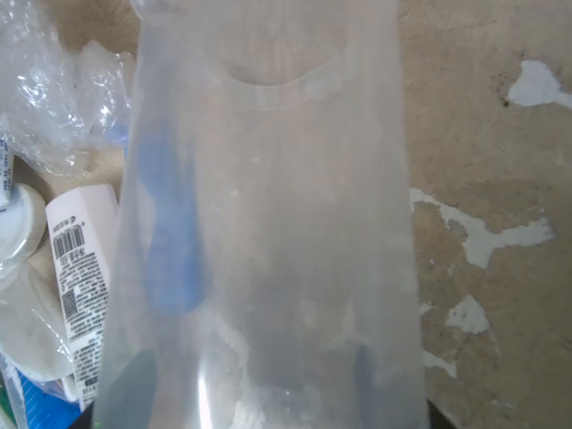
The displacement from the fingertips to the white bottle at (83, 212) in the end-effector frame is 8.7 centimetres left, 2.4 centimetres up and 5.7 centimetres forward.
